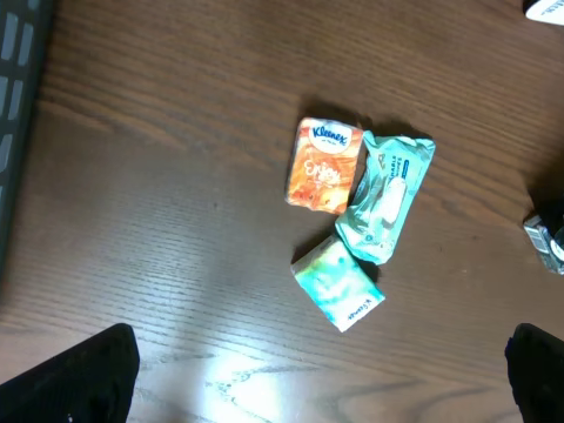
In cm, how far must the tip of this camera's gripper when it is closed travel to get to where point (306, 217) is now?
25.7

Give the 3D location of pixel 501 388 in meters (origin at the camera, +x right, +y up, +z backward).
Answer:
(0.248, -0.201, -0.406)

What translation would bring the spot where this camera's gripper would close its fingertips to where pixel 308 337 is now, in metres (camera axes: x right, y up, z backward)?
(0.018, -0.089, -0.277)

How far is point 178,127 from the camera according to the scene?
32.6cm

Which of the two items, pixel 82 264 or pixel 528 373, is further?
pixel 82 264

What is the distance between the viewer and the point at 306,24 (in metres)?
0.32

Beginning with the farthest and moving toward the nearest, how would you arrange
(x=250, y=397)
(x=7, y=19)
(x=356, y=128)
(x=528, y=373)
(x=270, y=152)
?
(x=250, y=397) > (x=270, y=152) > (x=356, y=128) > (x=7, y=19) > (x=528, y=373)

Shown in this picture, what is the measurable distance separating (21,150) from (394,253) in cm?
32.2

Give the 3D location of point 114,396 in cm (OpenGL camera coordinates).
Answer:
(-3.9, -4.4, -9.3)

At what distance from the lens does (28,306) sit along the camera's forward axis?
1.117 feet

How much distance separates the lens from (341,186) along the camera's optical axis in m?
0.32

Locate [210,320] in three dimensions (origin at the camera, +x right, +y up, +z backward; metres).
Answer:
(-0.064, -0.100, -0.359)

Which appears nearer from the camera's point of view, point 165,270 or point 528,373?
point 528,373

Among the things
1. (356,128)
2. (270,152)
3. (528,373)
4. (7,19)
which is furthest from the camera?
(270,152)

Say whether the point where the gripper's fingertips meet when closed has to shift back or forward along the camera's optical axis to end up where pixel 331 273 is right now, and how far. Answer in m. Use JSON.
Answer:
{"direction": "forward", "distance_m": 0.233}

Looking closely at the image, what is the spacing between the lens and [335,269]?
327mm

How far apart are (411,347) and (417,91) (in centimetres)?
25.7

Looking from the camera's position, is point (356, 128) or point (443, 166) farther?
point (443, 166)

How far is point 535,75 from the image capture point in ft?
1.14

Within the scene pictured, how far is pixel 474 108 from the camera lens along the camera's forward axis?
0.35 meters

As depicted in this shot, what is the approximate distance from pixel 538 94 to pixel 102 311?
0.46m

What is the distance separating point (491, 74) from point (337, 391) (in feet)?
1.14

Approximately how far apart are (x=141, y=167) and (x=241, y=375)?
213 millimetres

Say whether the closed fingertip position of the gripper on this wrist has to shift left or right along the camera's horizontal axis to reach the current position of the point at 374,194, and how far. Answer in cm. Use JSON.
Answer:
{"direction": "right", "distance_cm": 7.1}

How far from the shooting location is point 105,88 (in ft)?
1.04

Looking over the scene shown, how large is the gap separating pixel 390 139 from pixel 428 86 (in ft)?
0.24

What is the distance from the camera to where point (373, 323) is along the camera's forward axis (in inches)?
14.81
